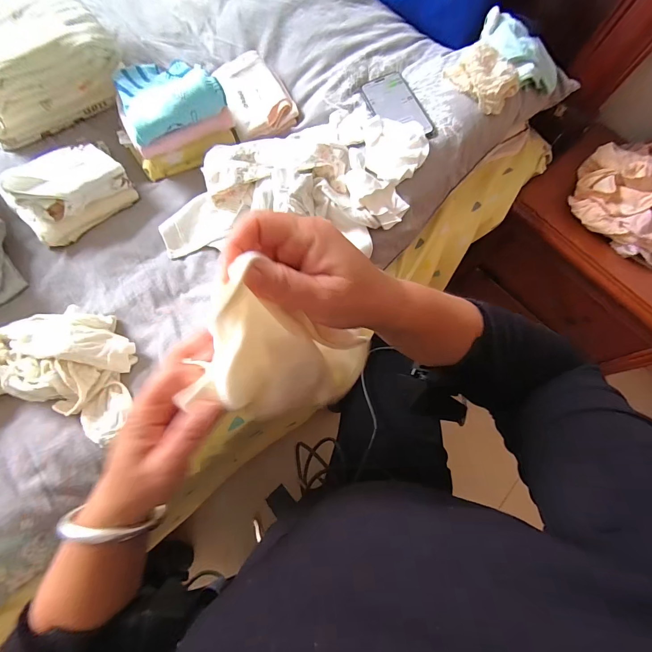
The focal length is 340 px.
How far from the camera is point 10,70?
482 mm

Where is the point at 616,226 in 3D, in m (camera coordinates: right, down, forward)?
(0.572, -0.196, 0.666)

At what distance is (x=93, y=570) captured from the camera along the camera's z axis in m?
0.23

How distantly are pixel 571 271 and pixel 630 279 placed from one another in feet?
0.33

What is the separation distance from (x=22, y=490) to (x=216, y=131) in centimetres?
55.9

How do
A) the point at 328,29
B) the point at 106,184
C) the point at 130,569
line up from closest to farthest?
the point at 130,569
the point at 106,184
the point at 328,29

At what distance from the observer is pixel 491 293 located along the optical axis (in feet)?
2.99

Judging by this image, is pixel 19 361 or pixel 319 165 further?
pixel 319 165

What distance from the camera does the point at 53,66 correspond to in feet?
1.67

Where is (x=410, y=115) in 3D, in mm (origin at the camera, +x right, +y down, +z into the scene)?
(145, -363, 584)

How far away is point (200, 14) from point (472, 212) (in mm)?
684

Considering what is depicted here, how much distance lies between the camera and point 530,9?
2.708ft

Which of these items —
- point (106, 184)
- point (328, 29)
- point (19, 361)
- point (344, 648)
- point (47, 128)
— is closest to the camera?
point (344, 648)

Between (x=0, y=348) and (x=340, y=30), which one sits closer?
(x=0, y=348)

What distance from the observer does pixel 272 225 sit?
0.599 ft

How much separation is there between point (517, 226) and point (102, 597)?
941 millimetres

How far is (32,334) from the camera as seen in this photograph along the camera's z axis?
1.301 feet

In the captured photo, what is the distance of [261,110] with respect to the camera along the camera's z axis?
0.62 m

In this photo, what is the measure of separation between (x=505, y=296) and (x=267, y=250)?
85.6 cm

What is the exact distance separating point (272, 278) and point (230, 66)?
26.60 inches

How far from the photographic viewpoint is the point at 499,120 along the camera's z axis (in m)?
0.61

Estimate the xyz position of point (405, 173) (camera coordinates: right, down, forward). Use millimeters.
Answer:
(125, -241, 534)

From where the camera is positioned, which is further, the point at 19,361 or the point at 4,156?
the point at 4,156
